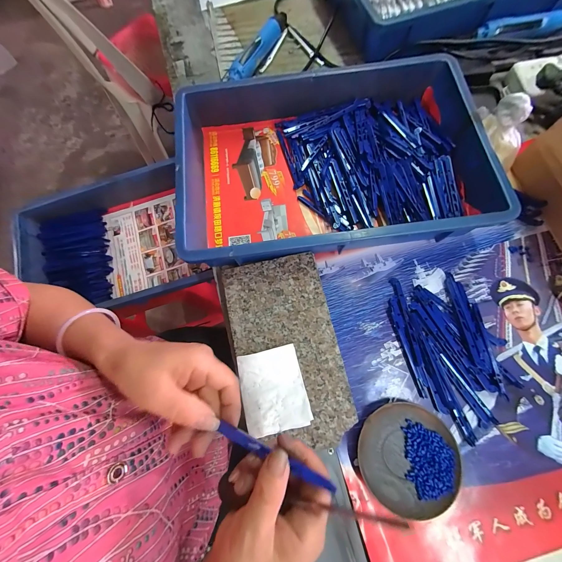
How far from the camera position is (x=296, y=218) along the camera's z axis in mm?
387

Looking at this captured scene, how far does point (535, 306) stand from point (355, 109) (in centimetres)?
40.5

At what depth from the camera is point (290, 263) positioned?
1.136 ft

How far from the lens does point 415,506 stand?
274 mm

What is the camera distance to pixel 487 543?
27.2 centimetres

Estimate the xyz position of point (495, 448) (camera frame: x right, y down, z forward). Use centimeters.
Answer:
(26.4, 20.6, 29.8)

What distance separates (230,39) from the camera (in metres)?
0.517

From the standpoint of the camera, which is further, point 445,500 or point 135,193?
point 135,193

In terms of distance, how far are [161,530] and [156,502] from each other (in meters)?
0.020

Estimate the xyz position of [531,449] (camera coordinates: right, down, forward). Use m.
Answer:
(0.304, 0.205, 0.295)

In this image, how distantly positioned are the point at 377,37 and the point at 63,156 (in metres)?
1.628

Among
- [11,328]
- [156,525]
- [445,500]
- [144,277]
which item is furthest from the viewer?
[144,277]

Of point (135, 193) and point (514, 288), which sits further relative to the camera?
point (135, 193)

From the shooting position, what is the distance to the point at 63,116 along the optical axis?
54.39 inches

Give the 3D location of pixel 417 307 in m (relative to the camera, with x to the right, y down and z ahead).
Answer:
(0.190, 0.036, 0.337)

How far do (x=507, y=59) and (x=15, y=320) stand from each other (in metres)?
0.824

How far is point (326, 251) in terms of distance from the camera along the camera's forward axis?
0.364 metres

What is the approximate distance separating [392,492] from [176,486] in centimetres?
24.3

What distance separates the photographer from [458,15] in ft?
1.372

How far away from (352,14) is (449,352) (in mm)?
658

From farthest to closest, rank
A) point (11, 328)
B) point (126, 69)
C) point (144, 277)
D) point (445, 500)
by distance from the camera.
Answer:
point (126, 69) → point (144, 277) → point (445, 500) → point (11, 328)

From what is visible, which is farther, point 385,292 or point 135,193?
point 135,193

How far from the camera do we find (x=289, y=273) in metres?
0.342
